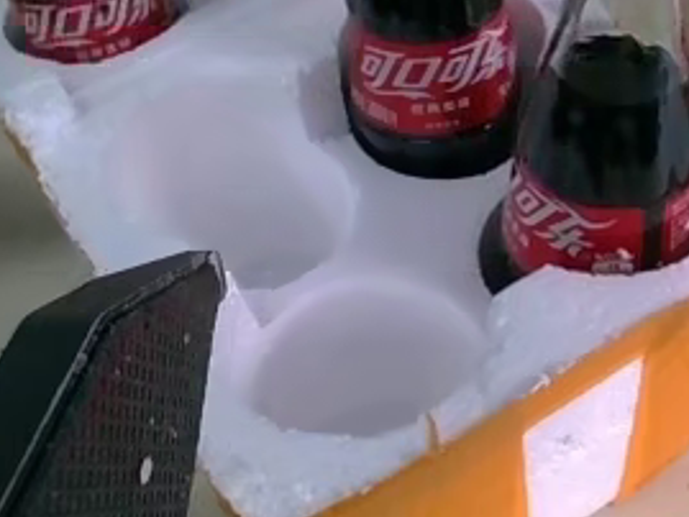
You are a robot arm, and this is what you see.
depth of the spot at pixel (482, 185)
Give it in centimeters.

The camera is 30.2 centimeters from the spot at pixel (482, 185).

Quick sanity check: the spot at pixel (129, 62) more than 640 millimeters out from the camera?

no

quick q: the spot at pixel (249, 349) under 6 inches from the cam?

no

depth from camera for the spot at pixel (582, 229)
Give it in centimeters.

23.9 centimeters from the camera.

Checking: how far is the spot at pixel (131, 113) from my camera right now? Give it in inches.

The spot at pixel (131, 113) sits about 12.3 inches away.

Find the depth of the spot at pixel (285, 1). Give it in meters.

Approximately 0.328 meters.

